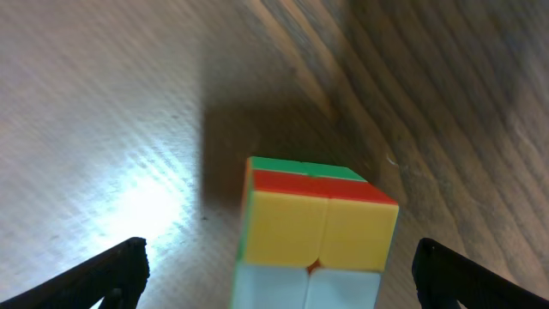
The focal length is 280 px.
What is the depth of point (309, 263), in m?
0.090
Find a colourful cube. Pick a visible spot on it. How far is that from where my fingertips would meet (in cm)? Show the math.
Where the fingertips would meet: pixel (274, 253), depth ≈ 9.5 cm
Colourful cube: pixel (321, 217), depth ≈ 8.7 cm
Forward = object depth − fingertip depth = 8.7 − 9.5 = -0.8 cm
Right of the fingertips ≈ 1.5 cm
Down from the fingertips ≈ -1.4 cm
Distance = √(forward² + right² + down²) = √((-0.8)² + 1.5² + (-1.4)²) = 2.2 cm
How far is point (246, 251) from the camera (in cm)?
8.8
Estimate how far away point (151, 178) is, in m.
0.132
